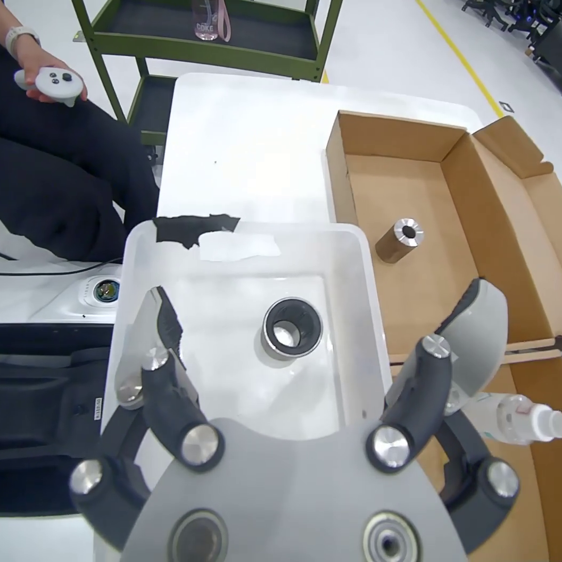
Question: To hide the spray bottle at (508, 418), which half of the photo should you cover, the left or right?
Answer: Right

Question: If this photo were printed on thin paper and viewed through the back against a light, would the hollow metal cylinder at (404, 237) appear to the left or right of the spray bottle at (508, 418)?
Answer: Right

